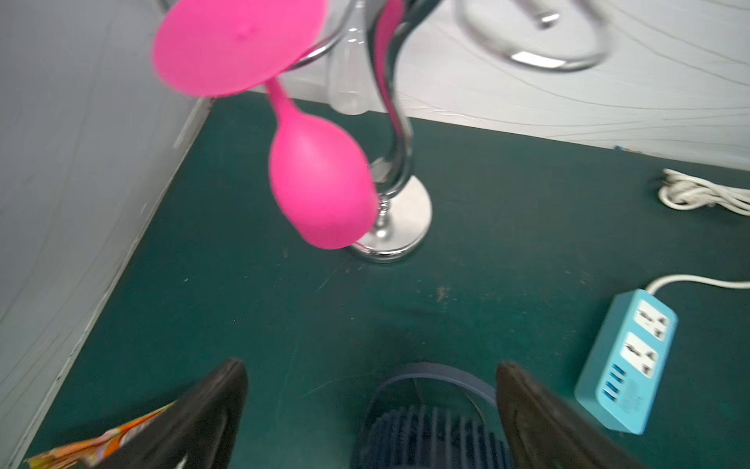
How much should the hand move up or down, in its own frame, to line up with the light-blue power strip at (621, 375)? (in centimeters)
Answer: Down 17.7 cm.
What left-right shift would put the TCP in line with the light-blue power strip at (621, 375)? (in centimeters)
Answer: Right 27.6 cm.
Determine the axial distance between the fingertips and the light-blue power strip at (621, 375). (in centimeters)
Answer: 12.7 cm.
